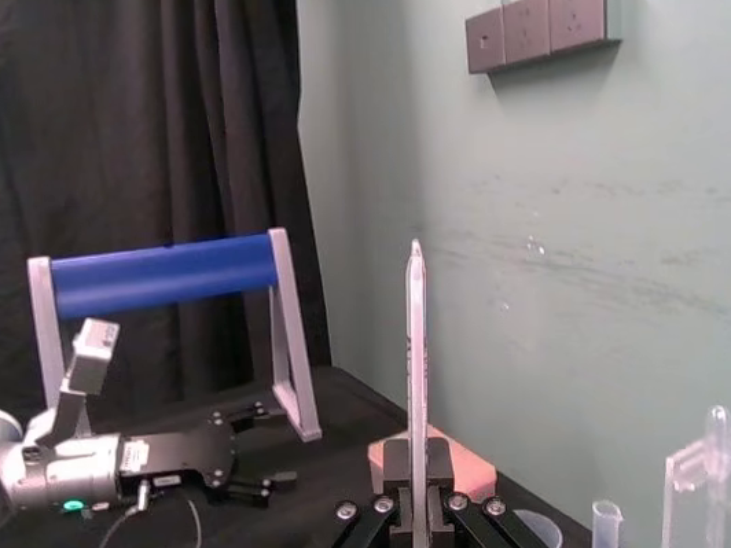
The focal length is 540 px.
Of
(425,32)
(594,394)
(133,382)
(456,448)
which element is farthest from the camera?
(133,382)

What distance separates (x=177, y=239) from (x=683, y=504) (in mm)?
1073

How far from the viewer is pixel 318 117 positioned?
146.0 cm

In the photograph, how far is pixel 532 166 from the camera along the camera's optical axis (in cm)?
83.7

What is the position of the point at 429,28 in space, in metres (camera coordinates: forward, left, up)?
(0.993, -0.119, 0.460)

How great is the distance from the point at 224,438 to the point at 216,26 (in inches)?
32.44

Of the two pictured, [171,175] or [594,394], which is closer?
[594,394]

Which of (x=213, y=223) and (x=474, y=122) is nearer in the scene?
(x=474, y=122)

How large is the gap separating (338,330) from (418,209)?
0.588 metres

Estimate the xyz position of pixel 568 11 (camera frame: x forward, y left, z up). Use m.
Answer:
(0.686, -0.265, 0.344)

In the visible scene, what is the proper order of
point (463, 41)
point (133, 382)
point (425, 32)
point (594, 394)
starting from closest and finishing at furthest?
1. point (594, 394)
2. point (463, 41)
3. point (425, 32)
4. point (133, 382)

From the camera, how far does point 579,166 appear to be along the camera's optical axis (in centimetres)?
76.1

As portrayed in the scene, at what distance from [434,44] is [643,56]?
431 mm

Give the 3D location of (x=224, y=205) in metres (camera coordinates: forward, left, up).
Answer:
(1.148, 0.297, 0.146)

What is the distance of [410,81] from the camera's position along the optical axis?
107.6 cm

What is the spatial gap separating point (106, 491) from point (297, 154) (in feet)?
2.396

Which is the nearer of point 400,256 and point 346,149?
point 400,256

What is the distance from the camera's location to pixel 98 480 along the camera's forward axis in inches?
17.89

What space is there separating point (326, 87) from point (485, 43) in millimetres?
642

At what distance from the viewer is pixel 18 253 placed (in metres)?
1.230

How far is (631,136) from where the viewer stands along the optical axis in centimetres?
68.2

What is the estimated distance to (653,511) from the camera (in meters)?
0.761

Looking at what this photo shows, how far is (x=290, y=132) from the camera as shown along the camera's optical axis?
1040mm
